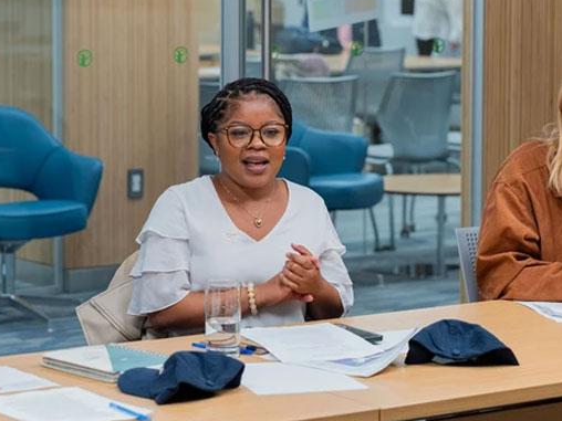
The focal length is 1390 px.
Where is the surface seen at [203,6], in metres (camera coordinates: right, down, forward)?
(-0.35, -0.92, 6.29)

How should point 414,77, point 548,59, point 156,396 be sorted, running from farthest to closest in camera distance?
point 414,77, point 548,59, point 156,396

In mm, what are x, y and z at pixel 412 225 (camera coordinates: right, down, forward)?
(670, 79, 7160)

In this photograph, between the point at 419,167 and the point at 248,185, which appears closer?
the point at 248,185

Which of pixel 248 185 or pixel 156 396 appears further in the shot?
pixel 248 185

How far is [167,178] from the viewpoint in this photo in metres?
6.36

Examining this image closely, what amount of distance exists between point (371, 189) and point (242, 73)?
38.0 inches

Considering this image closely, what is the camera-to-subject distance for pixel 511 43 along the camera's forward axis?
19.2 ft

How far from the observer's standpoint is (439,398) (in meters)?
2.61

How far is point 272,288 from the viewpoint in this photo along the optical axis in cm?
344

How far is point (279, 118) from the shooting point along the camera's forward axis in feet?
11.9

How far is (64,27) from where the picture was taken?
6.03 meters

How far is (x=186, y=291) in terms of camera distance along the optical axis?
3.44m

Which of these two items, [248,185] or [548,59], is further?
[548,59]

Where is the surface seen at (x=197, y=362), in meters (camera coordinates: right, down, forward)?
(-0.16, 0.29, 2.67)

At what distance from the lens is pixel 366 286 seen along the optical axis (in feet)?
23.3

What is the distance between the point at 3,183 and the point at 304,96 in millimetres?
1488

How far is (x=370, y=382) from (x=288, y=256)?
0.67 m

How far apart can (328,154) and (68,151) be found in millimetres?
1311

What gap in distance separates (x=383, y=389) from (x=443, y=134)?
433 centimetres

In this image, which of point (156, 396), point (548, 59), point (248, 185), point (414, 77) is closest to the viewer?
point (156, 396)

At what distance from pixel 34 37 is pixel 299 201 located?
8.79 ft

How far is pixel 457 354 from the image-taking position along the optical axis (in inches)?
114
